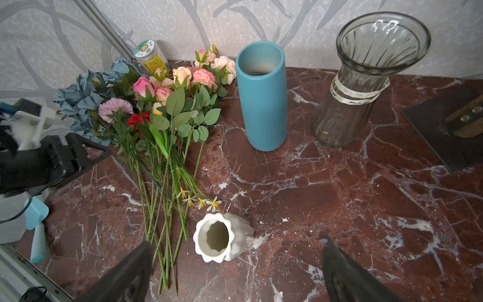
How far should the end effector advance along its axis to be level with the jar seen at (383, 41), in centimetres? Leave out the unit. 22.1
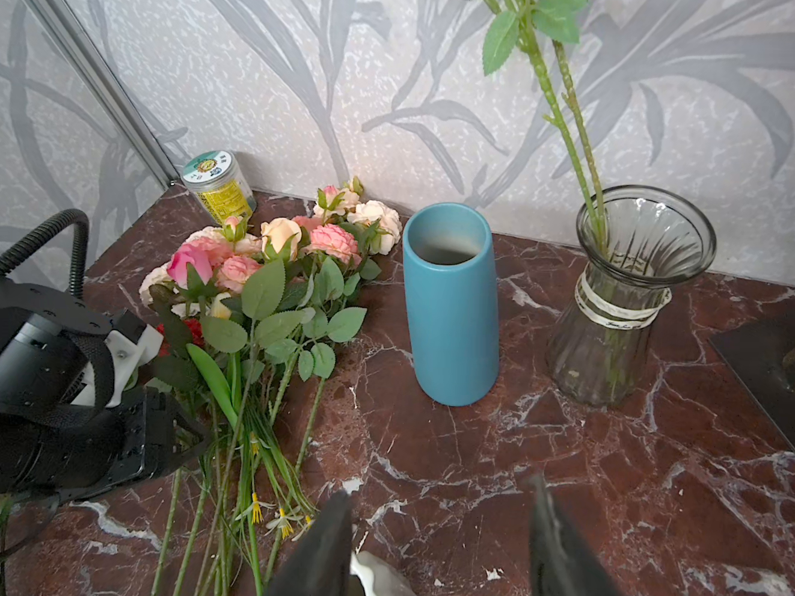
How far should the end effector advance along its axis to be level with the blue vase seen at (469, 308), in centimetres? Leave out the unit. 22.7
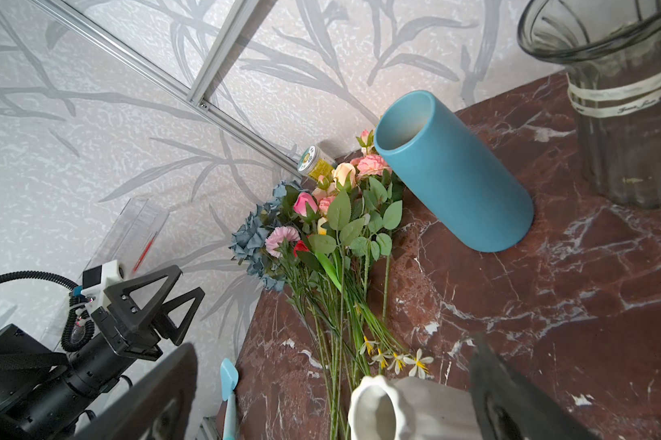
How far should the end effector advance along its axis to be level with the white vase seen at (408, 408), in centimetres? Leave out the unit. 4.8
